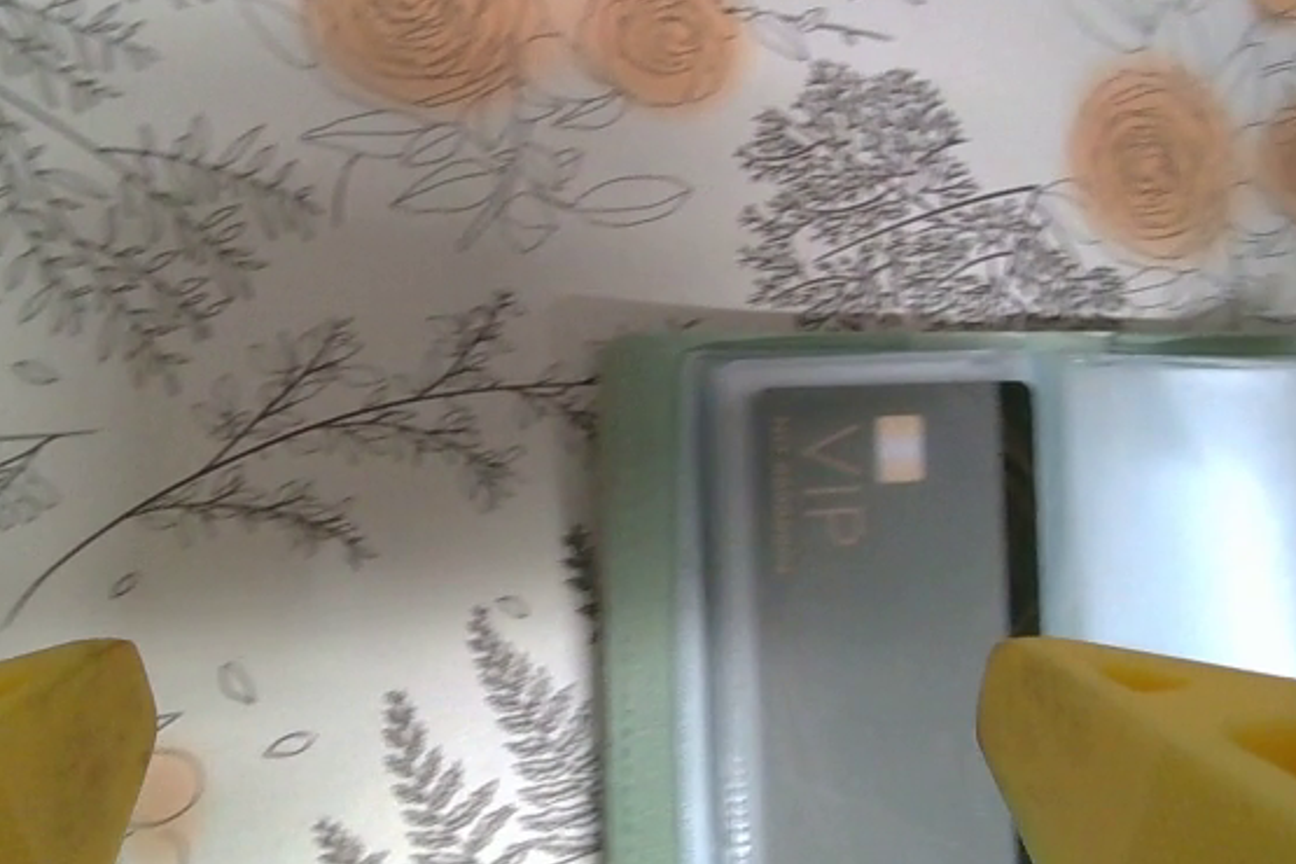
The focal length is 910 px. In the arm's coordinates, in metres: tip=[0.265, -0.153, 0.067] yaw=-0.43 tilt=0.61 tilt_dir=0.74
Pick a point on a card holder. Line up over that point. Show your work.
Card holder: at (638, 718)
Where the gripper would land: (508, 593)
Offset right in the picture ≈ 0.021 m
Offset up in the picture ≈ -0.022 m
Picture right, in the arm's axes = (cos(yaw), sin(yaw)) = (cos(-0.43), sin(-0.43)) = (0.909, -0.417)
Picture up, in the arm's axes = (-sin(yaw), cos(yaw)) = (0.417, 0.909)
Move = offset right · picture right + offset up · picture up = 0.021 · (0.909, -0.417) + (-0.022) · (0.417, 0.909) = (0.010, -0.029) m
Goal = tip + move = (0.265, -0.153) + (0.010, -0.029) = (0.275, -0.182) m
Distance to move = √(0.010² + (-0.029)²) = 0.031 m
Lined up already (within 0.02 m)? 0.031 ≥ 0.02, so no
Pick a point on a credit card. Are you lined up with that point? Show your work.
Credit card: at (879, 669)
Where the gripper would land: (508, 593)
Offset right in the picture ≈ 0.059 m
Offset up in the picture ≈ -0.015 m
Picture right, in the arm's axes = (cos(yaw), sin(yaw)) = (cos(-0.43), sin(-0.43)) = (0.909, -0.417)
Picture up, in the arm's axes = (-sin(yaw), cos(yaw)) = (0.417, 0.909)
Move = offset right · picture right + offset up · picture up = 0.059 · (0.909, -0.417) + (-0.015) · (0.417, 0.909) = (0.047, -0.038) m
Goal = tip + move = (0.265, -0.153) + (0.047, -0.038) = (0.312, -0.191) m
Distance to move = √(0.047² + (-0.038)²) = 0.060 m
Lined up (within 0.02 m)? 0.060 ≥ 0.02, so no
